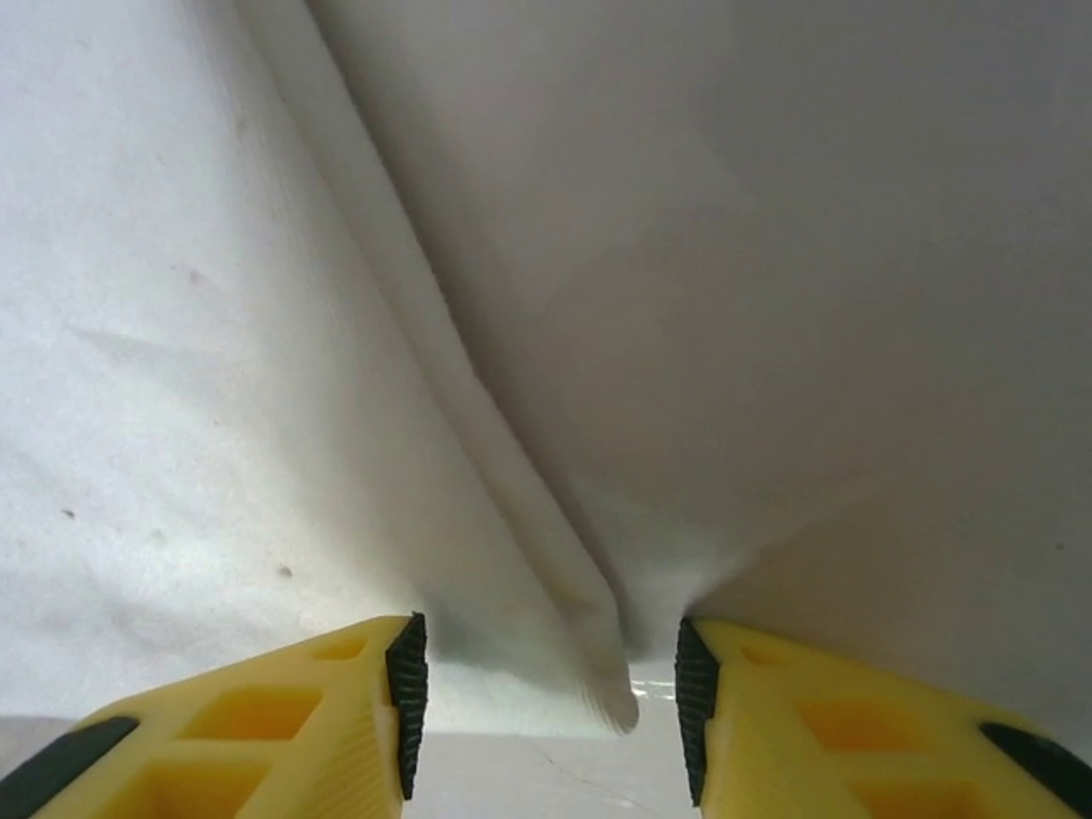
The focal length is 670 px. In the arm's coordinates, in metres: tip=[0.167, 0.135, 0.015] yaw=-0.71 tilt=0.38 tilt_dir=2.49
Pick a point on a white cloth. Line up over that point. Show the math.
White cloth: at (260, 453)
Going straight down, the gripper lands at: (554, 645)
Gap right in the image ~ -0.049 m
Gap up in the image ~ 0.020 m
Image right, in the arm's axes = (cos(yaw), sin(yaw)) = (cos(-0.71), sin(-0.71)) = (0.758, -0.652)
Image up, in the arm's axes = (-sin(yaw), cos(yaw)) = (0.652, 0.758)
Move = gap right * image right + gap up * image up = -0.049 * (0.758, -0.652) + 0.020 * (0.652, 0.758) = (-0.024, 0.047) m
Goal = tip + move = (0.167, 0.135) + (-0.024, 0.047) = (0.143, 0.182) m
Distance to move = sqrt((-0.024)**2 + 0.047**2) = 0.053 m
Lined up before moving (within 0.02 m)? 0.053 >= 0.02, so no
